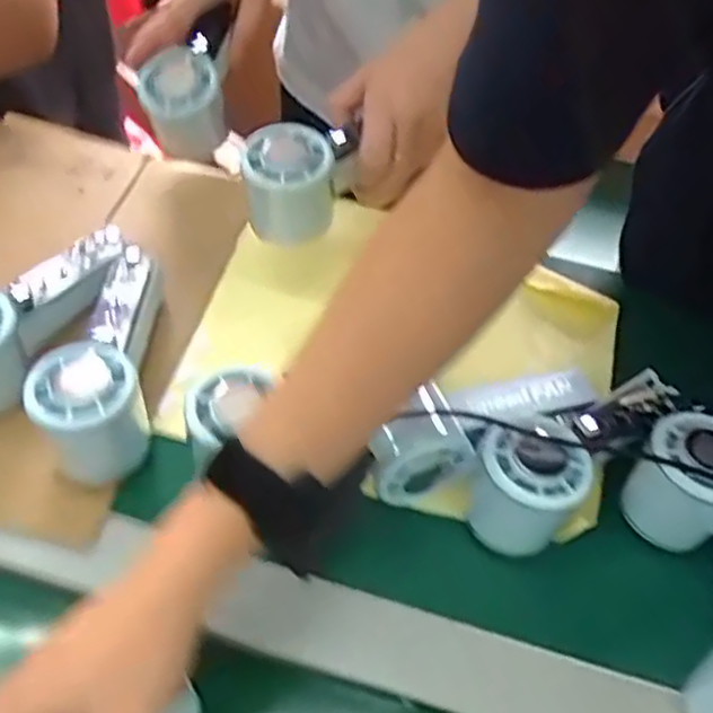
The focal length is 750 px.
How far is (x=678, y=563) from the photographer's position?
0.419 meters

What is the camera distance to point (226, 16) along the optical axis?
56.8 cm

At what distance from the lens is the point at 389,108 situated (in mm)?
488

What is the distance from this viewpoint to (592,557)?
0.427m

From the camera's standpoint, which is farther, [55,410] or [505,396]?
[505,396]

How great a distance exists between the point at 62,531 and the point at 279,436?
179 mm

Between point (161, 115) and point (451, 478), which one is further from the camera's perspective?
point (161, 115)

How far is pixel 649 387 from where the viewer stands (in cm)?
46.3

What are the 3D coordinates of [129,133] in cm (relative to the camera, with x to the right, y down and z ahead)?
(-33.4, -32.7, 110.6)

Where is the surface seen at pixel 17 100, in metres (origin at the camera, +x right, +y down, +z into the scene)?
(-0.395, -0.298, 0.878)

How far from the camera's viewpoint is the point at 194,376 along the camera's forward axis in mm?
472

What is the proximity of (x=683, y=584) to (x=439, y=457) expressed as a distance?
0.151 meters

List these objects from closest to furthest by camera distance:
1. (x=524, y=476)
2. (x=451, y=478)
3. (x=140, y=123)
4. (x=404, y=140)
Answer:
(x=524, y=476), (x=451, y=478), (x=404, y=140), (x=140, y=123)

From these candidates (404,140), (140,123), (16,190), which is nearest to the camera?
(404,140)

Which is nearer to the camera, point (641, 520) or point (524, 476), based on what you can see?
point (524, 476)

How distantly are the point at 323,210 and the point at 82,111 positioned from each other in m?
0.681

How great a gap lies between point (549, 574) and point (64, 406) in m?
0.279

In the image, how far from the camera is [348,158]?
490 millimetres

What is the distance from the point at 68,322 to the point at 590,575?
0.355 m

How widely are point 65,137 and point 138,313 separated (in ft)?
0.726

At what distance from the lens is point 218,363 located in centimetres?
48.0

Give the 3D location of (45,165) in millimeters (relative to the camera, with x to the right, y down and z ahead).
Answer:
(-238, -147, 577)

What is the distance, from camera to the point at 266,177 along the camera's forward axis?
0.453 meters
